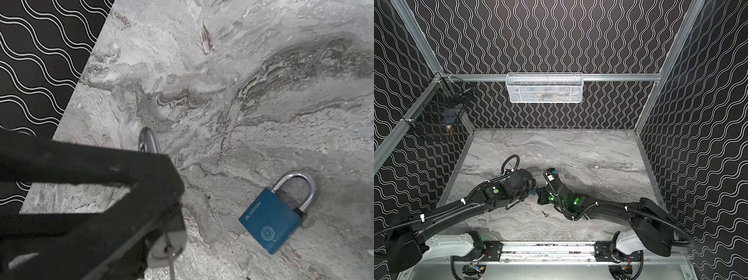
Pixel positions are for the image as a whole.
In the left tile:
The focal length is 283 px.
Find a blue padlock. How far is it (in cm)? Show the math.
Location: (273, 221)
Edge pixels: (263, 190), (301, 224)
Span in pixels = sqrt((301 - 263)**2 + (224 - 190)**2) = 51 px
Real span ~ 3.7 cm
Distance from the camera = focal length * real span / span in pixels = 283 * 3.7 / 51 = 20.5 cm
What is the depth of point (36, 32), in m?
0.53
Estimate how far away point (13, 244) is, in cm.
10.8
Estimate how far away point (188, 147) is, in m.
0.31
